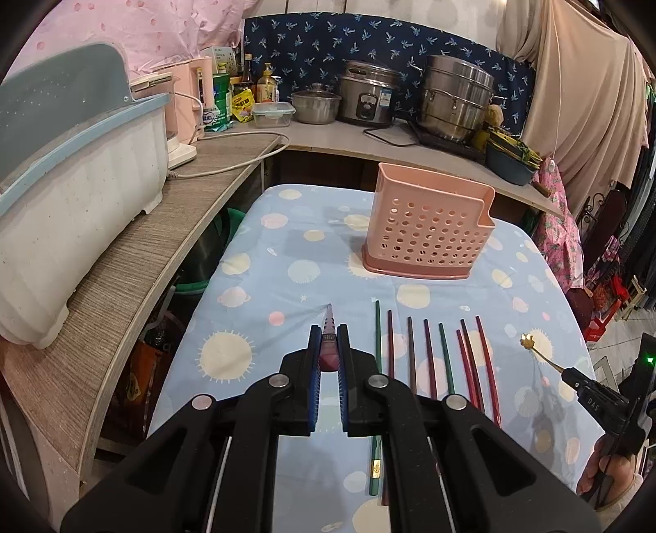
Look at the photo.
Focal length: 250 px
measured depth of pixel (x=511, y=243):
18.8 inches
distance camera to pixel (x=230, y=420):
2.4 inches
measured depth of pixel (x=362, y=251):
15.8 inches
which farther pixel (x=177, y=165) or pixel (x=479, y=108):
Pixel (x=479, y=108)
depth to pixel (x=401, y=115):
41.9 inches
pixel (x=389, y=397) camera distance:
2.6 inches
